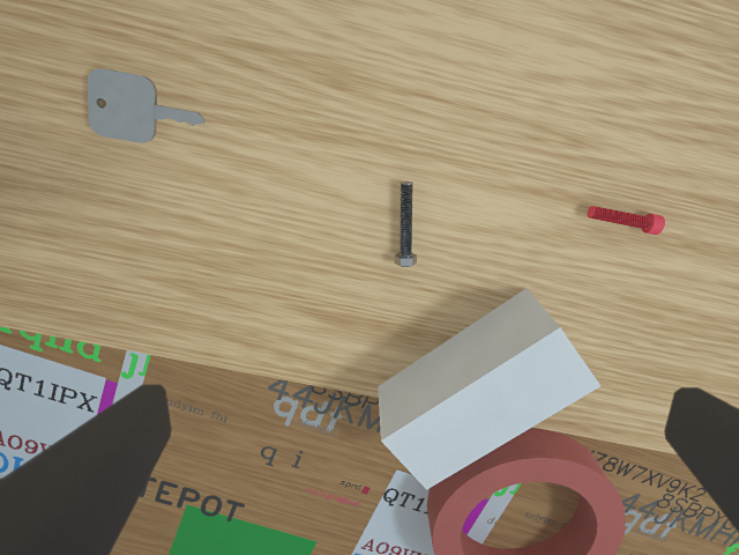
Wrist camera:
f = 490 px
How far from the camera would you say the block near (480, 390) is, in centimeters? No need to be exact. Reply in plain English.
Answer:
The block near (480, 390) appears at a camera distance of 22 centimeters.
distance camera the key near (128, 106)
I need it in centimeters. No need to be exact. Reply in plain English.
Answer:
Looking through the camera, the key near (128, 106) is about 21 centimeters away.
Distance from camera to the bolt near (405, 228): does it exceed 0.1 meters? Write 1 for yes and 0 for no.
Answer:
1
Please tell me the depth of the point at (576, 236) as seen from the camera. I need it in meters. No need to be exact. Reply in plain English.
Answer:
The range from the camera to the point at (576, 236) is 0.24 meters.
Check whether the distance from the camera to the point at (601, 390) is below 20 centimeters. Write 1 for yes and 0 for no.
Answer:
0
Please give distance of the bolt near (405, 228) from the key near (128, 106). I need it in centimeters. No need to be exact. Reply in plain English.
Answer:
From the bolt near (405, 228) to the key near (128, 106) it is 13 centimeters.
